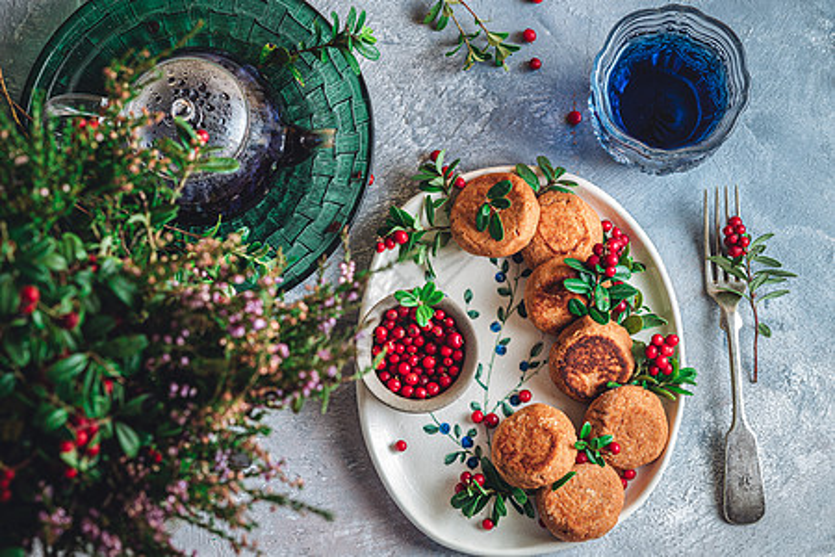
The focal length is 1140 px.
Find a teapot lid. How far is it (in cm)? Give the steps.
Pixel: (195, 101)
Opposite edges: (138, 82), (247, 117)
Apparent size = √((247 - 138)² + (117 - 82)²) = 114 px
Actual size ≈ 5.7 cm
Distance = focal length · actual size / apparent size = 1140 · 5.7 / 114 = 57.0 cm
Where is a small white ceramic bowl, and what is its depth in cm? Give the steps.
Pixel: (398, 398)
Opposite edges: (357, 355), (475, 364)
Apparent size = √((475 - 357)² + (364 - 355)²) = 118 px
Actual size ≈ 6.6 cm
Distance = focal length · actual size / apparent size = 1140 · 6.6 / 118 = 63.8 cm
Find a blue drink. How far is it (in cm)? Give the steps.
Pixel: (667, 91)
Opposite edges: (609, 84), (726, 97)
Apparent size = √((726 - 609)² + (97 - 84)²) = 118 px
Actual size ≈ 6.9 cm
Distance = focal length · actual size / apparent size = 1140 · 6.9 / 118 = 66.7 cm
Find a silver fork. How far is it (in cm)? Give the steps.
Pixel: (739, 433)
Opposite edges: (717, 192), (746, 522)
Apparent size = √((746 - 717)² + (522 - 192)²) = 331 px
Actual size ≈ 19.8 cm
Distance = focal length · actual size / apparent size = 1140 · 19.8 / 331 = 68.2 cm
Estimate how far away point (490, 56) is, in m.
0.678
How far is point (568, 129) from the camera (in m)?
0.688
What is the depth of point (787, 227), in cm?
70.1
